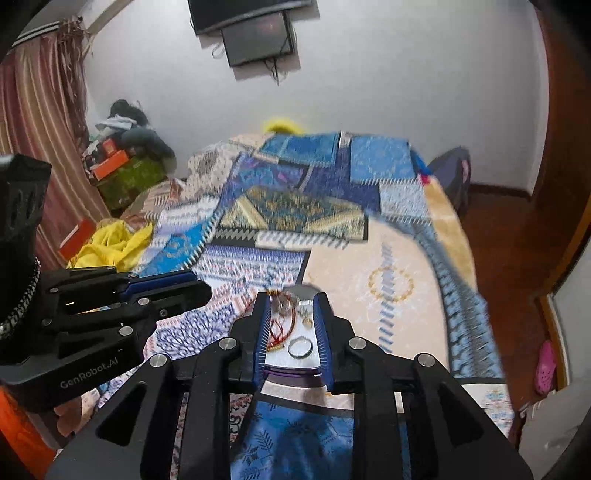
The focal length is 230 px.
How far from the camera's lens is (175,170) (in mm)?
1688

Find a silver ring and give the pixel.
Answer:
(300,347)

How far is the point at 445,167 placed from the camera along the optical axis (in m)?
1.048

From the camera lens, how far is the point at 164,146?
1.473m

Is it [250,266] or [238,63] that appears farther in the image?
[238,63]

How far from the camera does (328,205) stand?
380mm

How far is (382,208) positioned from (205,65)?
4.718 feet

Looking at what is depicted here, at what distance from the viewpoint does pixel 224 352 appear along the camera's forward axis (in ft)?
0.241

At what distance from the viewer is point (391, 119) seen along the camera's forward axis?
3.743ft

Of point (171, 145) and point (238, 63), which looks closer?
point (238, 63)

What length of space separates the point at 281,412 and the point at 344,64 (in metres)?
1.461

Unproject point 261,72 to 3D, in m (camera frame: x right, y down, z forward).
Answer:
(-0.160, -1.041, 1.090)

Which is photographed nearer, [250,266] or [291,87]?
[250,266]

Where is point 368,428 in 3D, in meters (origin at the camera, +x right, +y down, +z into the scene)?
(0.021, 0.047, 0.042)

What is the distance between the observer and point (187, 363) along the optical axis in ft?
0.231

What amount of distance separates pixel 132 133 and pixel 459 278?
1886 millimetres

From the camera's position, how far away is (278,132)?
4.454 feet

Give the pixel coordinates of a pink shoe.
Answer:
[545, 365]

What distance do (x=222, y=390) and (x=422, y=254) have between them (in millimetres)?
299
